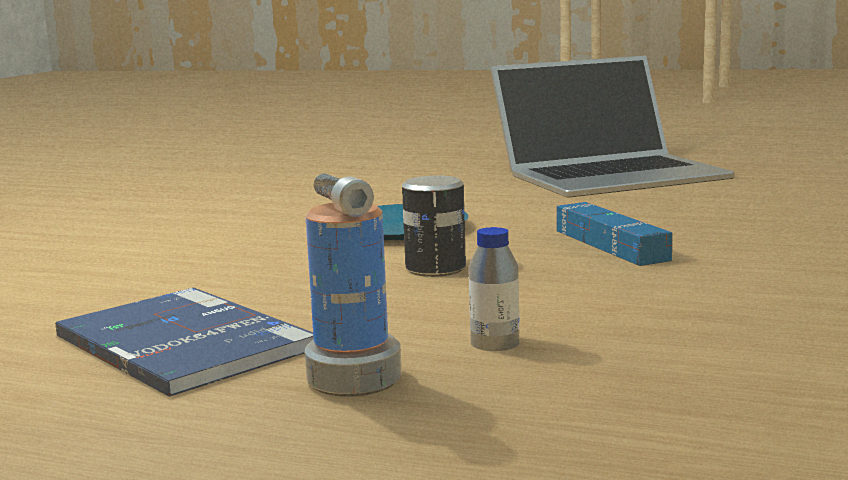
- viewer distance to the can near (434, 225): 122.1 cm
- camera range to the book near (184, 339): 100.8 cm
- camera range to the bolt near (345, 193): 84.9 cm
